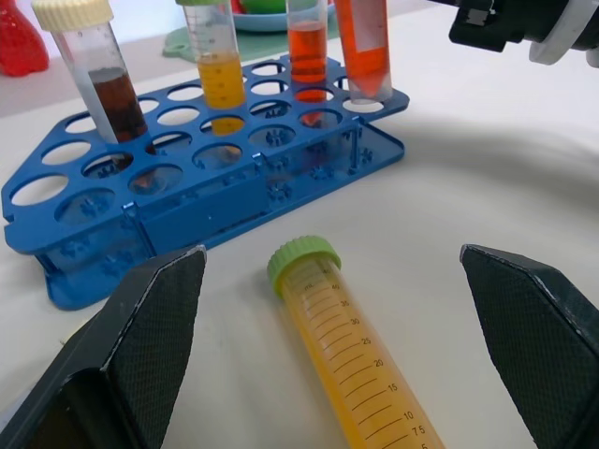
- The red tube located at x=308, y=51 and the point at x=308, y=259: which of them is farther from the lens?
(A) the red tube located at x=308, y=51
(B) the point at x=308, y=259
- A
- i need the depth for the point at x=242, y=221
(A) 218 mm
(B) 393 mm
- A
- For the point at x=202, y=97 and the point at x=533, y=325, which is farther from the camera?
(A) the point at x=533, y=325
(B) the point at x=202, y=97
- B
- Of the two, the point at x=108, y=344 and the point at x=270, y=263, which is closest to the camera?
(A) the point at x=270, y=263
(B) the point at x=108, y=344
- B
